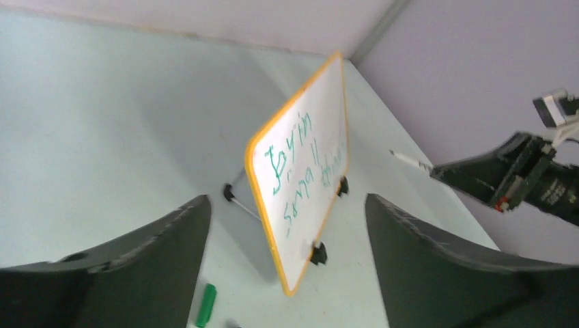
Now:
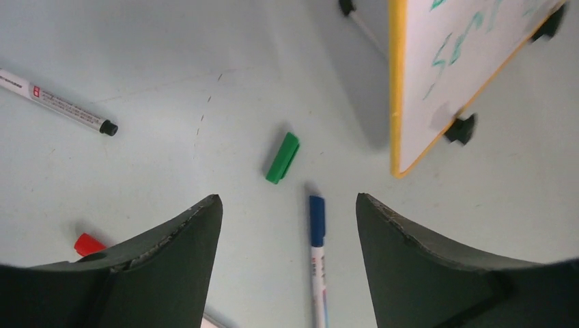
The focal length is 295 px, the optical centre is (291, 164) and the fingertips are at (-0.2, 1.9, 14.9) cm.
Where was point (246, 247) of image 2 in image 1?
out of view
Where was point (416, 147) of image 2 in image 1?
[295, 272]
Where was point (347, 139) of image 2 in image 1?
[249, 279]
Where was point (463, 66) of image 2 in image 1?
[302, 216]
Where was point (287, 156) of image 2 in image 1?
[208, 303]
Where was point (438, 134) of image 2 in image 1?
[305, 260]
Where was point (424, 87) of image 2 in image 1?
[284, 230]
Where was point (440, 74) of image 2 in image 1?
[290, 222]
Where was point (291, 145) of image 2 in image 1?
[210, 293]
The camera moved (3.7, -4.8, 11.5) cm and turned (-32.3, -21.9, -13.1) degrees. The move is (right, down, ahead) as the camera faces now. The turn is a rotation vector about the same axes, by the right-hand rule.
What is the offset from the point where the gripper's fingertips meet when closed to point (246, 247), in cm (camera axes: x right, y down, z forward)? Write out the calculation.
In image 1: out of view, so can't triangulate
Estimated depth ~ 23.4 cm
Right of the camera = (x - centre x) * depth / focal length = (246 - 291) * 23.4 / 295 = -3.6 cm
Down from the camera = (y - centre y) * depth / focal length = (247 - 164) * 23.4 / 295 = 6.6 cm
From the fingertips = (right, down, depth) - fingertips = (-3.6, 6.6, 23.4) - (-0.2, 1.9, 14.9) = (-3.4, 4.7, 8.5) cm
Between the fingers? no
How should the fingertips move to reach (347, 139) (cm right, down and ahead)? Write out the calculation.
In image 1: (249, 279)
Lens distortion: small
With the camera's turn undone = (249, 279) rotated by (32.3, 21.9, 13.1) degrees = (360, 108)
Disparity in y = 108 - 139 = -31 px
Pixels from centre = 108 - 164 = -56 px
Depth = (focal length * move down - pixels from centre * move ahead) / disparity = (295 * (-4.8) - (-56) * 11.5) / (-31) = (-1416 - (-644)) / (-31) = -772 / (-31) = 24.9 cm
Right of the camera = (x - centre x) * depth / focal length = (347 - 291) * 24.9 / 295 = 4.7 cm
Down from the camera = (y - centre y) * depth / focal length = (139 - 164) * 24.9 / 295 = -2.1 cm
From the fingertips = (right, down, depth) - fingertips = (4.7, -2.1, 24.9) - (-0.2, 1.9, 14.9) = (4.9, -4.0, 10.0) cm
Between the fingers? no
